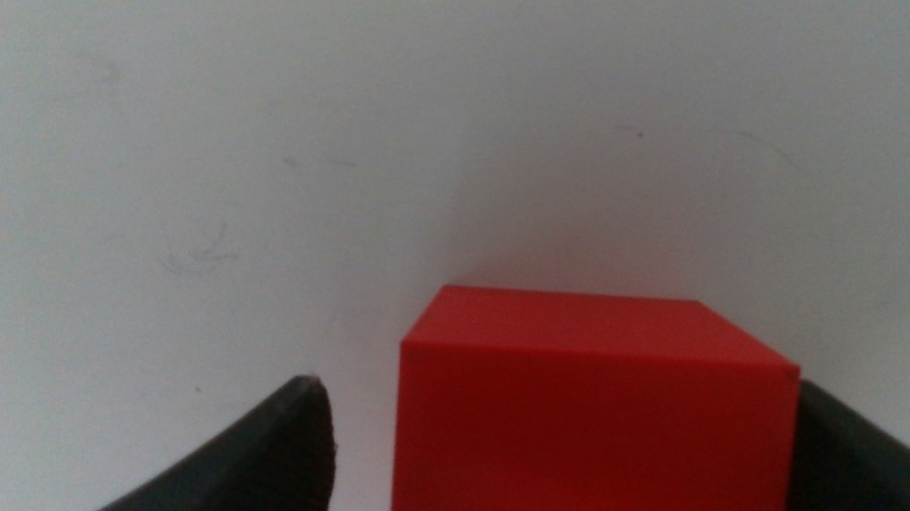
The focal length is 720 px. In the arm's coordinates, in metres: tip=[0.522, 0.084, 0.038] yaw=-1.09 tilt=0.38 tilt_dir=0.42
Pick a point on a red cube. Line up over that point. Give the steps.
Red cube: pixel (596, 409)
Where the gripper would land: (544, 435)
Gap right in the image ≈ 0.005 m
Gap up in the image ≈ 0.010 m
Image right, in the arm's axes = (cos(yaw), sin(yaw)) = (cos(-1.09), sin(-1.09)) = (0.462, -0.887)
Image up, in the arm's axes = (-sin(yaw), cos(yaw)) = (0.887, 0.462)
Move = gap right × image right + gap up × image up = 0.005 × (0.462, -0.887) + 0.010 × (0.887, 0.462) = (0.011, 0.000) m
Goal = tip + move = (0.522, 0.084) + (0.011, 0.000) = (0.533, 0.084) m
Distance to move = √(0.011² + 0.000²) = 0.011 m
Lined up to begin with (within 0.02 m)? 0.011 < 0.02, so yes
